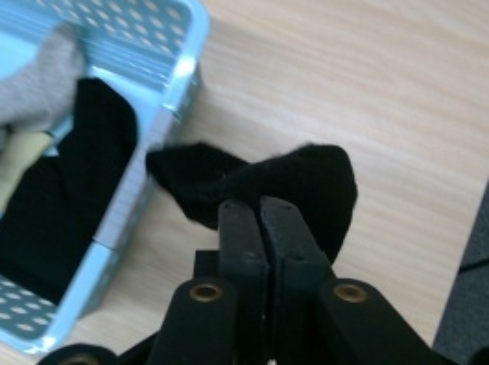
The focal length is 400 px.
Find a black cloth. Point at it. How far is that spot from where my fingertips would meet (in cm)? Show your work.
Where the fingertips would meet: pixel (250, 227), depth ≈ 11.2 cm
Black cloth: pixel (39, 240), depth ≈ 26.7 cm
Ahead = object depth − fingertip depth = 26.7 − 11.2 = 15.5 cm
Right of the fingertips ≈ -12.8 cm
Down from the fingertips ≈ 1.8 cm
Distance = √(ahead² + right² + down²) = √(15.5² + (-12.8)² + 1.8²) = 20.2 cm
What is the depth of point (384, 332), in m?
0.061
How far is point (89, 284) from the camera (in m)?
0.206
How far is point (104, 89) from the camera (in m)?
0.292
